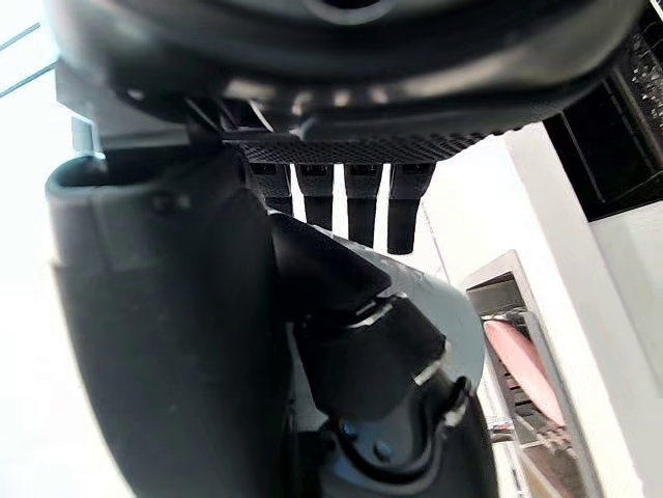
nearer item, the point at (x=93, y=186) vs the point at (x=306, y=443): the point at (x=93, y=186)
lens-to-point at (x=426, y=436) distance: 2.6in
the point at (x=296, y=126) depth from viewpoint: 2.2in
3D distance between the point at (x=392, y=404) and the point at (x=426, y=436): 0.4in
the point at (x=165, y=359) depth: 1.8in
the point at (x=286, y=438) distance from lens: 2.5in
